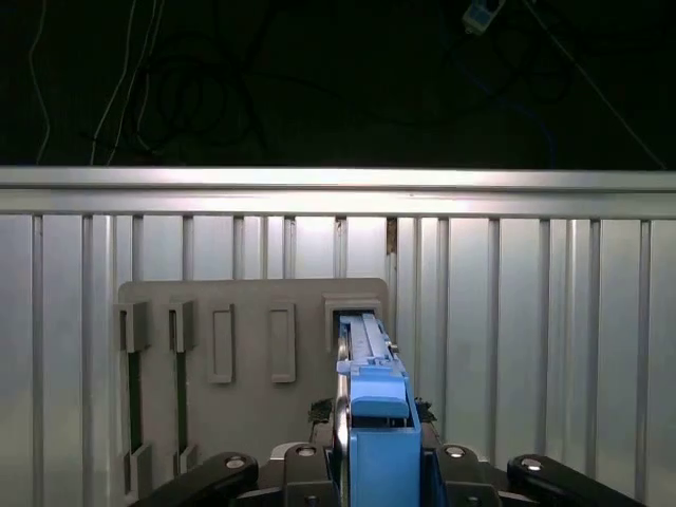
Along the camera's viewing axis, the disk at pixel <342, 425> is 131 millimeters out.
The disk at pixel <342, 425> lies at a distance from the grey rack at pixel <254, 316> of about 195 millimeters.
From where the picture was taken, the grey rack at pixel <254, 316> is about 315 millimeters away.
